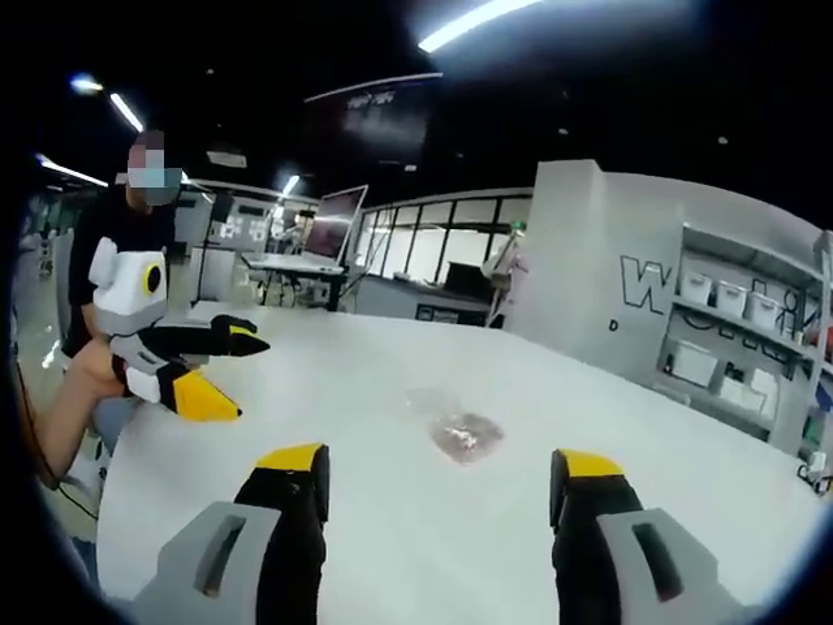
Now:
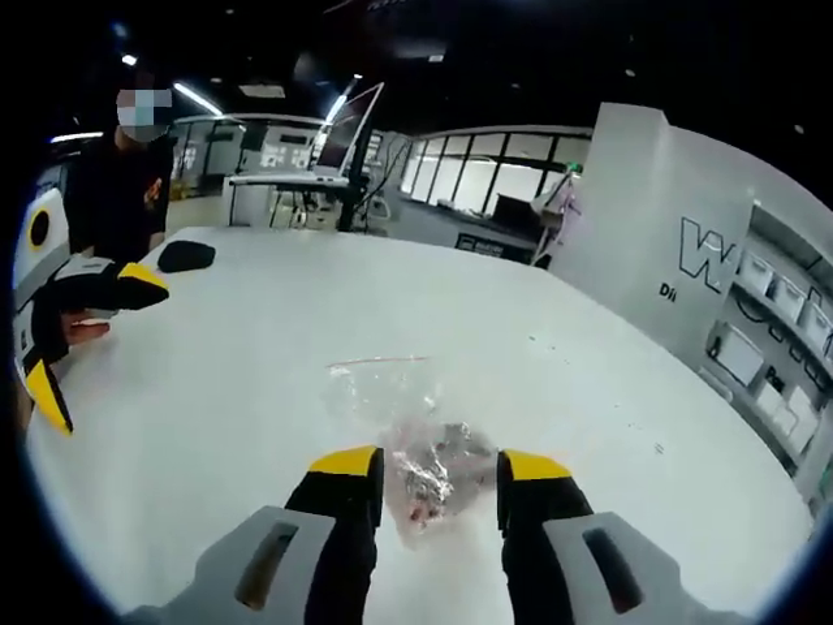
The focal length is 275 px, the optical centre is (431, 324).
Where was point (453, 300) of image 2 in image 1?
[439, 360]
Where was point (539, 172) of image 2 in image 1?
[486, 236]
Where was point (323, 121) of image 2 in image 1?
[280, 194]
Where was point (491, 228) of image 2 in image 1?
[446, 296]
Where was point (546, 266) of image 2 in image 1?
[500, 325]
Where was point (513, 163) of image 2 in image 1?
[461, 228]
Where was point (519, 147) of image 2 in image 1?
[466, 213]
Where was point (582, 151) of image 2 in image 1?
[524, 210]
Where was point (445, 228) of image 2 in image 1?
[405, 300]
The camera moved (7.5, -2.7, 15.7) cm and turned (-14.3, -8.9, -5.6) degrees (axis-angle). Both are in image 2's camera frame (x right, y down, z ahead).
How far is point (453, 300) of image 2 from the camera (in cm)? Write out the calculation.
Match in image 1: (439, 360)
Lens distortion: small
Without the rotation = (439, 360) rotated by (14.3, 8.9, 5.6) degrees = (482, 294)
Parallax in x = 482 - 453 = 29 px
Pixels from centre = 482 - 431 = 51 px
Depth = (focal length * move right - pixels from centre * move ahead) / parallax = (275 * 7.5 - 51 * 15.7) / 29 = (2062.5 - 800.7) / 29 = 1261.8 / 29 = 43.5 cm
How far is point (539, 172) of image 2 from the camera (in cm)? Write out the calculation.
Match in image 1: (486, 236)
Lens distortion: too large to triangulate
Depth by eye: about 349.8 cm
